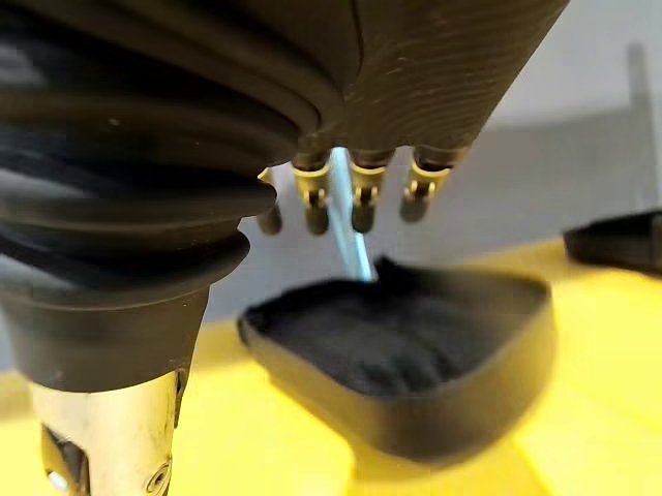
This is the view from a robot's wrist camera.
camera-to-spot at pixel [84, 390] distance	0.062 m.
the spot at pixel [440, 111] camera range	0.088 m.
the spot at pixel [126, 212] depth	0.046 m.
the spot at pixel [211, 234] depth	0.062 m.
deeper of the spot at pixel [487, 437] and the spot at pixel [120, 448]	The spot at pixel [487, 437].
